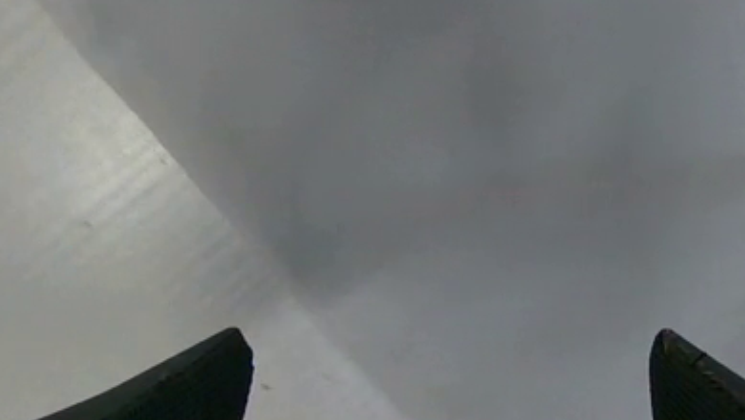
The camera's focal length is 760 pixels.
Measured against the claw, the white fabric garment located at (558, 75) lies right.
